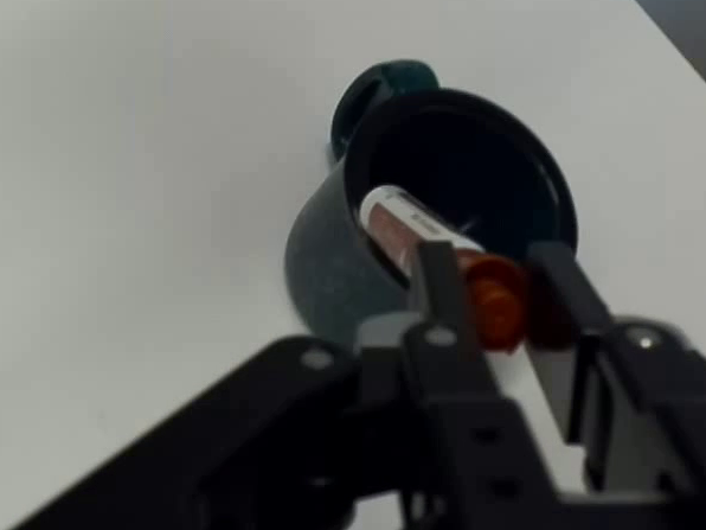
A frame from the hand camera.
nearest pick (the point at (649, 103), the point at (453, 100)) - the point at (453, 100)
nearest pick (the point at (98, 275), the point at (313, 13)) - the point at (98, 275)
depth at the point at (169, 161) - 404 mm
